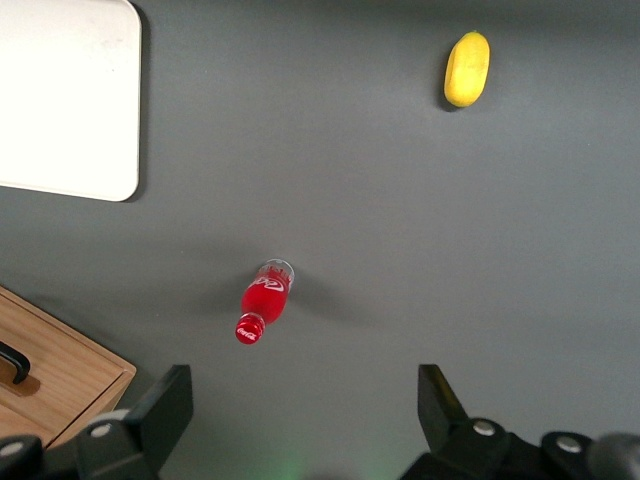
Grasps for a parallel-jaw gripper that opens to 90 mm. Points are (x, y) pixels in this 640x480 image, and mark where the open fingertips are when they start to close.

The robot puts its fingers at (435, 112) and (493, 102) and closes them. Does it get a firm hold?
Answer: No

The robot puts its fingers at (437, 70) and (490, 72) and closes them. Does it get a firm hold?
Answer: Yes

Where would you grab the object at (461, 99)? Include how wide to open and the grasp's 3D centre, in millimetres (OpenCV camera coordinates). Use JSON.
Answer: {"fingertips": [[438, 65], [488, 75]], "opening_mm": 65, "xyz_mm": [178, -218, 490]}

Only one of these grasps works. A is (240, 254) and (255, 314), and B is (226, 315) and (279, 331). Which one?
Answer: B

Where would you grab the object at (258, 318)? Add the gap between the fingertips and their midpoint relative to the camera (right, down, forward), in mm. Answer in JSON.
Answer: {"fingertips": [[238, 297], [277, 332]], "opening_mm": 59, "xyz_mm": [-74, 84, 431]}

